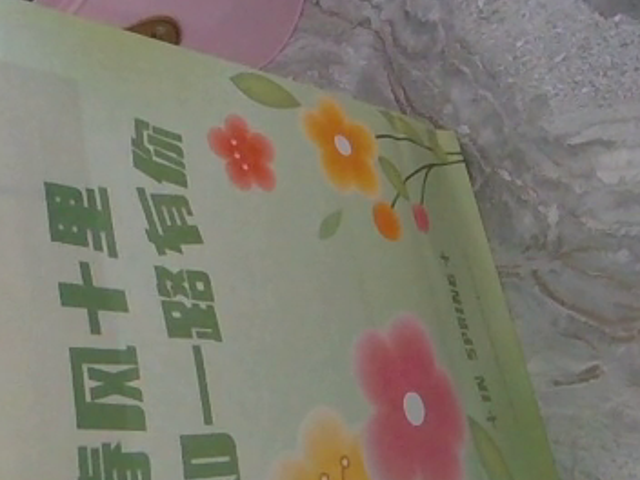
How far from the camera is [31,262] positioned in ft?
0.554

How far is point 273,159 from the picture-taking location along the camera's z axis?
9.79 inches

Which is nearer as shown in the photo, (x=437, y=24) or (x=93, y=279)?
(x=93, y=279)

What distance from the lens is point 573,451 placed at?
30.9 cm

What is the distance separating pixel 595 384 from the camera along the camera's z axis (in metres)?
0.303

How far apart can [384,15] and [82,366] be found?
292 millimetres

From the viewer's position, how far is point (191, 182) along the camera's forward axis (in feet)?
0.710

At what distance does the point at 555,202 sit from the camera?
0.319 meters

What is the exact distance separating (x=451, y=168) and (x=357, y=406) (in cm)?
15.2

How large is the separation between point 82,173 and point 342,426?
0.359 ft

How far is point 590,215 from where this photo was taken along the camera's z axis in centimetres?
30.7

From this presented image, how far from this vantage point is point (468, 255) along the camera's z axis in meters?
0.326

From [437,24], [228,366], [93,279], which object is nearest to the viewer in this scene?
[93,279]

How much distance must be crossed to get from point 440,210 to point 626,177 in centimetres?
8.0

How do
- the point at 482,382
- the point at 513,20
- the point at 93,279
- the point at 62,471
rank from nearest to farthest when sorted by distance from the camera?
the point at 62,471
the point at 93,279
the point at 482,382
the point at 513,20

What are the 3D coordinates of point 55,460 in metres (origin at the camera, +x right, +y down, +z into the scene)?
(-0.058, 0.048, 0.157)

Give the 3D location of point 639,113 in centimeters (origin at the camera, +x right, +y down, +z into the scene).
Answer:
(13.4, -5.3, 29.4)

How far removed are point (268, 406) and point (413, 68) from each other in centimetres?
23.3

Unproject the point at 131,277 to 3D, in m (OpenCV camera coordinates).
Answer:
(-0.050, 0.010, 0.188)

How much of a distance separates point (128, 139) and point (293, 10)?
26.7 cm

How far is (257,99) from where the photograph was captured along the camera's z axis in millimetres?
256

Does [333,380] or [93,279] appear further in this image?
[333,380]

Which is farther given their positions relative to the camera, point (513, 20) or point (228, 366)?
point (513, 20)
